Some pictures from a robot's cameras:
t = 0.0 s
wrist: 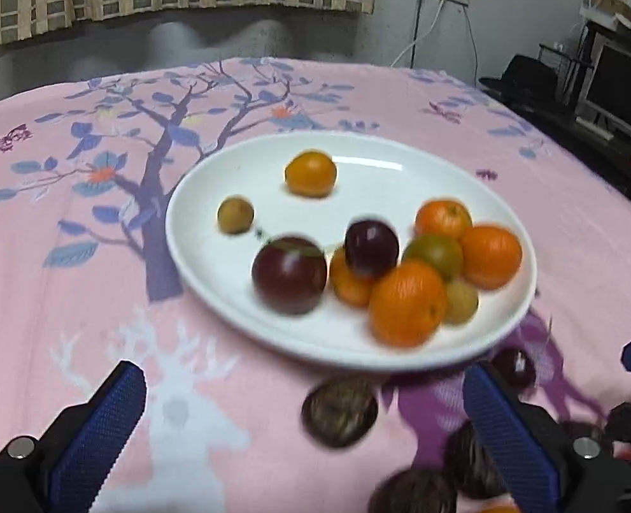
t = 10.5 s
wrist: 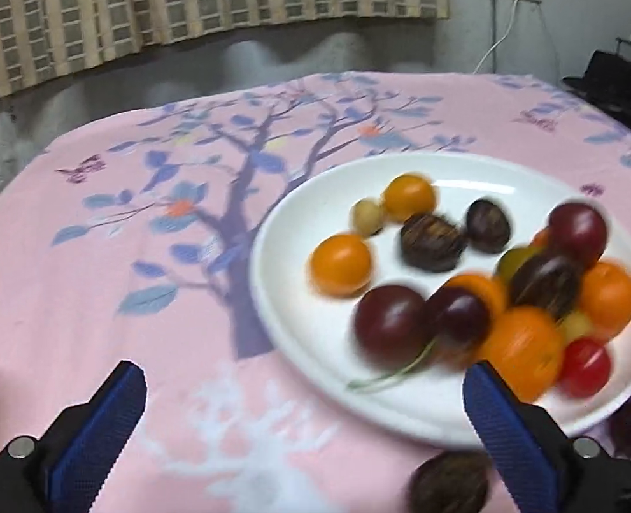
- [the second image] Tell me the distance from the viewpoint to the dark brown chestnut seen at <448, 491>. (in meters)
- about 0.128 m
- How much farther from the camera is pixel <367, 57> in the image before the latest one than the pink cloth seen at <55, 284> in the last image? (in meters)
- 0.865 m
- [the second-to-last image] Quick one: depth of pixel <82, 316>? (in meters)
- about 0.205 m
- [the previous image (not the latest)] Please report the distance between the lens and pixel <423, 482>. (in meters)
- about 0.142 m
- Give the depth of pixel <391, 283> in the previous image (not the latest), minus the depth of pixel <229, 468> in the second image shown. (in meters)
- 0.037 m
